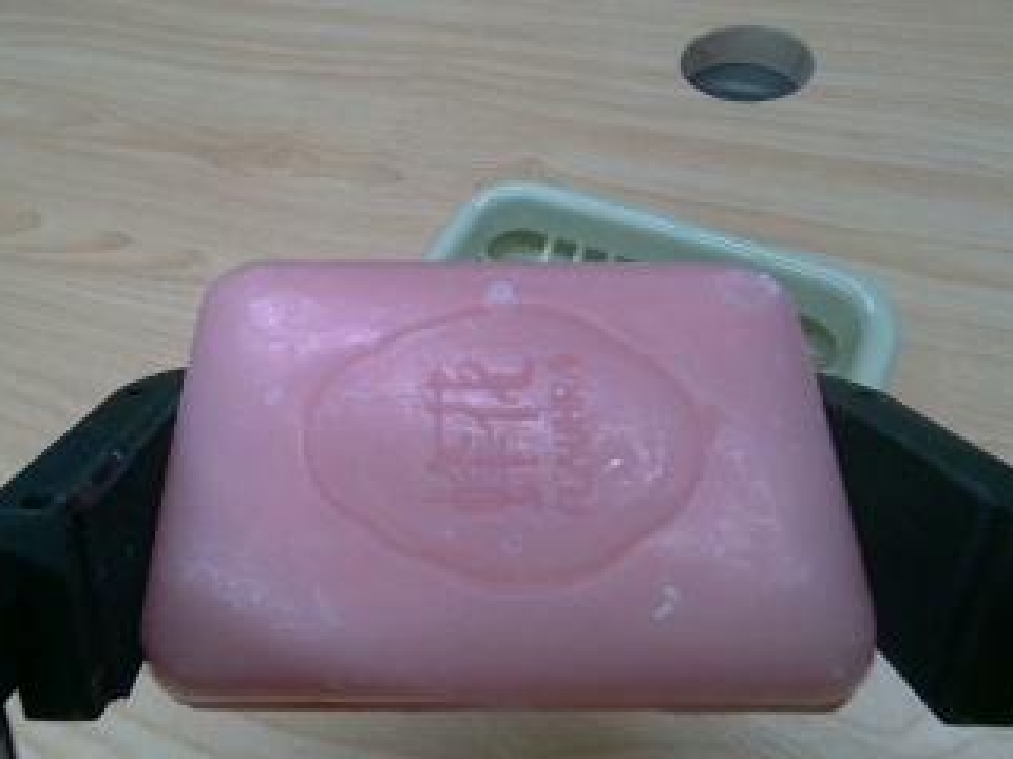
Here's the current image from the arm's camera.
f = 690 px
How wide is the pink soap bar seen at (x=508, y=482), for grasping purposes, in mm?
The pink soap bar seen at (x=508, y=482): about 49 millimetres.
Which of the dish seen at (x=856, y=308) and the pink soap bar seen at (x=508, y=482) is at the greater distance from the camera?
The dish, I'd say.
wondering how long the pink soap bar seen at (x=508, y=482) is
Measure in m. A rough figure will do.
close to 0.07 metres
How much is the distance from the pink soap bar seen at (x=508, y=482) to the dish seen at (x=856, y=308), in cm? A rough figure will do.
They're about 14 centimetres apart.
